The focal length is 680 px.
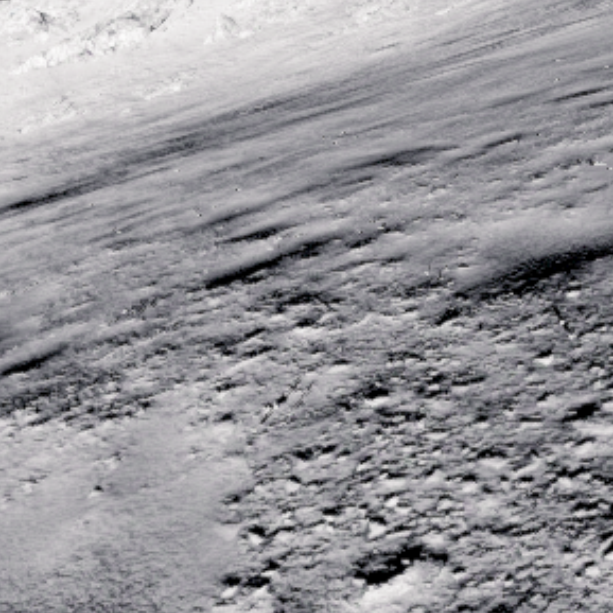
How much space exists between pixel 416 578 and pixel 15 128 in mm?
47976

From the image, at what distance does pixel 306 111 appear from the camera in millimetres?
17686

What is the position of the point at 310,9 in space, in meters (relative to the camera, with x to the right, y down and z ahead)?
(0.29, -20.48, 43.83)

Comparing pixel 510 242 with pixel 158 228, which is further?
pixel 158 228

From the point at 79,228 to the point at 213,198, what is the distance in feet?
9.20

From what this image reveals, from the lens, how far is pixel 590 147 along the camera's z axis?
4.70m

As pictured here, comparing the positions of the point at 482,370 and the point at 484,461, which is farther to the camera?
the point at 482,370

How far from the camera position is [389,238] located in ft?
14.0

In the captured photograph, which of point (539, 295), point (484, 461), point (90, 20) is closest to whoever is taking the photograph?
point (484, 461)

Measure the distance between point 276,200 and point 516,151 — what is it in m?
2.46

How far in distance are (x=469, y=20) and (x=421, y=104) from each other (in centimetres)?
2052

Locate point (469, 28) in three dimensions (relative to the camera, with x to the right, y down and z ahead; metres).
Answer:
(6.81, -11.59, 26.17)

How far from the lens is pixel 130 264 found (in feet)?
20.4

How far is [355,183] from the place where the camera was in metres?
6.24

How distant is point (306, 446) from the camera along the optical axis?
2468mm

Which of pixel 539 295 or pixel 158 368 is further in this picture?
pixel 158 368

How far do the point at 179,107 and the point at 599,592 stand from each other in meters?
36.7

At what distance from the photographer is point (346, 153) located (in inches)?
314

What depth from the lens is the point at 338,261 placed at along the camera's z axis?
4.16m

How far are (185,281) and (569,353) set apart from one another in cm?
317

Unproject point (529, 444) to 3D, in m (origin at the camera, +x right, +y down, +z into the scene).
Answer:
(0.67, 0.39, 2.07)

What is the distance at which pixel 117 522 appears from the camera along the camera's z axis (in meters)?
2.45

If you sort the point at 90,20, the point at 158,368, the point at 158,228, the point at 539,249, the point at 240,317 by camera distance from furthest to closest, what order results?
the point at 90,20
the point at 158,228
the point at 240,317
the point at 158,368
the point at 539,249
